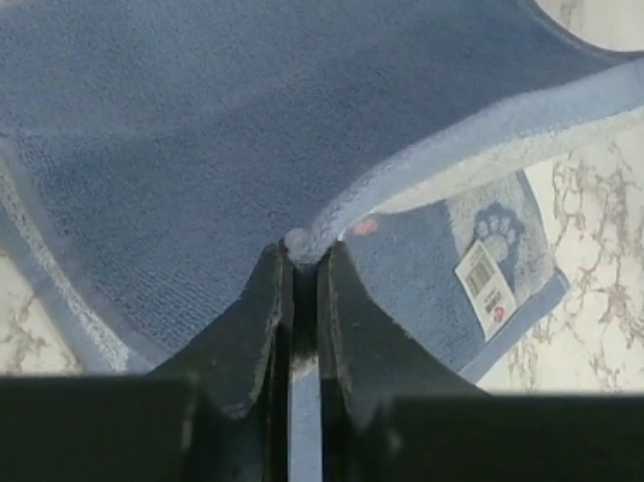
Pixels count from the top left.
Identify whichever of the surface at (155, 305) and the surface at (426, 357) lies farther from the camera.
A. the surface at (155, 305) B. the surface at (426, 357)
A
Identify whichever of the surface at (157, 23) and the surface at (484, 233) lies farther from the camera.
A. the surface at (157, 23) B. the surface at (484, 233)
B
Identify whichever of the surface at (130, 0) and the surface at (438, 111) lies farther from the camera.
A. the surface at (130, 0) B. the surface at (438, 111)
B
